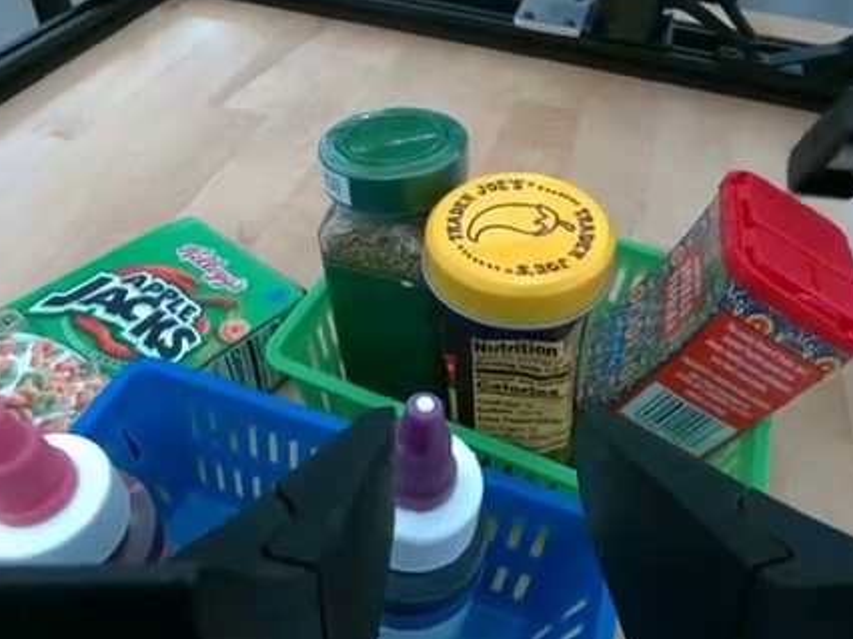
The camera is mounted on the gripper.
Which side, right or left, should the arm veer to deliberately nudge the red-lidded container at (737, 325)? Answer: right
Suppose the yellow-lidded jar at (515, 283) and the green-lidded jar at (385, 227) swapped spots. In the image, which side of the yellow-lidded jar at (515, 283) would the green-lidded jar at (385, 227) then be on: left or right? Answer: right
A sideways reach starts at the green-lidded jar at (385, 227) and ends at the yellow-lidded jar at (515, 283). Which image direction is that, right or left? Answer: right
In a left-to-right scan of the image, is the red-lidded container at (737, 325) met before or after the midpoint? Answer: after
